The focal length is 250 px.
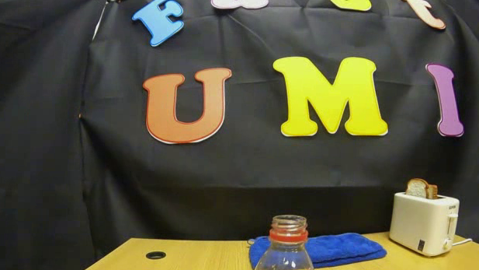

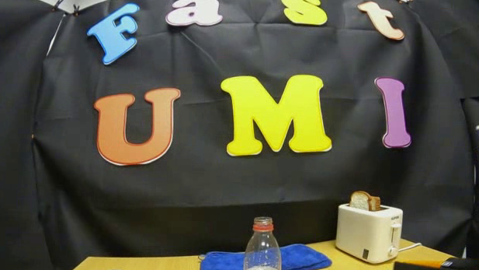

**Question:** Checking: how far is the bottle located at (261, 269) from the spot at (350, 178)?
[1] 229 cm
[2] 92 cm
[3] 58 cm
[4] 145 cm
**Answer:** 3

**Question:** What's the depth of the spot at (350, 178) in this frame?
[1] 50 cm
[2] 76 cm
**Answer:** 2

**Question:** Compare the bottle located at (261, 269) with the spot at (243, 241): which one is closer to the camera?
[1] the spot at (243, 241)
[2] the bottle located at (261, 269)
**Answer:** 2

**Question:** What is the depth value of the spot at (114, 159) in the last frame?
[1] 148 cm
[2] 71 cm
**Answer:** 2

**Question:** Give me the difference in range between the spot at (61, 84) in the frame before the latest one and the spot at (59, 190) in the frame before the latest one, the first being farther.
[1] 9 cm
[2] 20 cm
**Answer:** 1

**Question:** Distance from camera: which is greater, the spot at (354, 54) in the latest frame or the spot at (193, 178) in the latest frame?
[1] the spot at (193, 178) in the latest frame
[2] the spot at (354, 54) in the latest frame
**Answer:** 2

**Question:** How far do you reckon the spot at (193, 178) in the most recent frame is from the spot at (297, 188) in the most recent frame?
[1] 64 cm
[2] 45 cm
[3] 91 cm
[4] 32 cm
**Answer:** 4

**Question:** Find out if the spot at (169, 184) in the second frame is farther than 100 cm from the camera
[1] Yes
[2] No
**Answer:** 2

